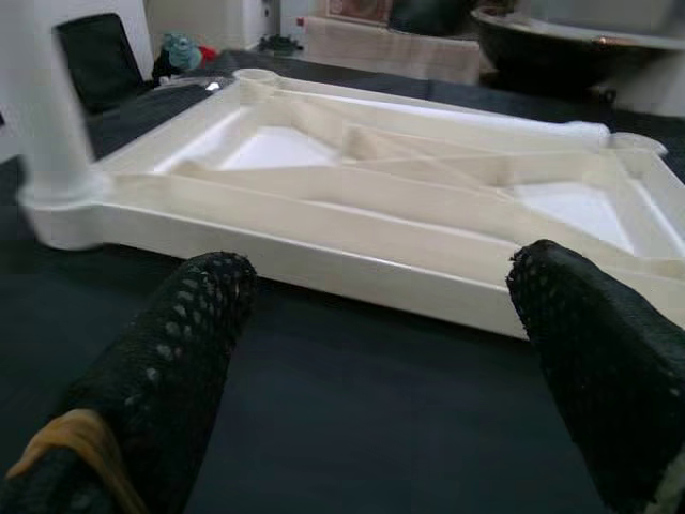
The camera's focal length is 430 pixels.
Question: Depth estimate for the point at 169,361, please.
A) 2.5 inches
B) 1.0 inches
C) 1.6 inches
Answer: A) 2.5 inches

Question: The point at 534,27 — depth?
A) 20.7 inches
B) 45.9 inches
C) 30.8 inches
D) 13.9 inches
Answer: C) 30.8 inches

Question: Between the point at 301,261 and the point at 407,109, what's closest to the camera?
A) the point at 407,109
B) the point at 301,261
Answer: B) the point at 301,261

